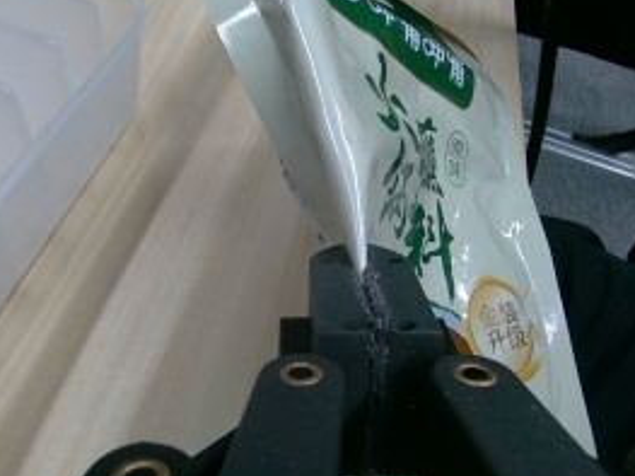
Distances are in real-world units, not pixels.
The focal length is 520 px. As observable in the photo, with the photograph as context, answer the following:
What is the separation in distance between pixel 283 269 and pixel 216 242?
1.11 inches

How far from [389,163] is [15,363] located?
133 millimetres

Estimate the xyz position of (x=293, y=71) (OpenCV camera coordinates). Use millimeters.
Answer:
(-4, -30, 95)

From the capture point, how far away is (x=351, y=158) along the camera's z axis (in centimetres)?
9.5

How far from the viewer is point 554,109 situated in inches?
57.26

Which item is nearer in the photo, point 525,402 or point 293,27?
point 525,402

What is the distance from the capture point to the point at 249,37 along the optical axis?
96 millimetres

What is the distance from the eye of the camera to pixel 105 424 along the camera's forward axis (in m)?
0.155

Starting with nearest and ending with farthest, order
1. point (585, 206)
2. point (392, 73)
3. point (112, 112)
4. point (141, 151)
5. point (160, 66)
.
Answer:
1. point (392, 73)
2. point (112, 112)
3. point (141, 151)
4. point (160, 66)
5. point (585, 206)

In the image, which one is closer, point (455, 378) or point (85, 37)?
point (455, 378)

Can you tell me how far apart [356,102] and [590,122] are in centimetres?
157.1

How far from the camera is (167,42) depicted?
27.2 centimetres

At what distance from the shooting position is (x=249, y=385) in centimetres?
17.2

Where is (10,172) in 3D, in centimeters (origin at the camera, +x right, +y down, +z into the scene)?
(-8.3, -1.8, 14.0)

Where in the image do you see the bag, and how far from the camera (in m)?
(399, 148), 0.115 m

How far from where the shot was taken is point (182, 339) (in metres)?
0.177

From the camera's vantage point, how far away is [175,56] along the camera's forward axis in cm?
26.6

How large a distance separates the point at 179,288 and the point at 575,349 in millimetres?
231
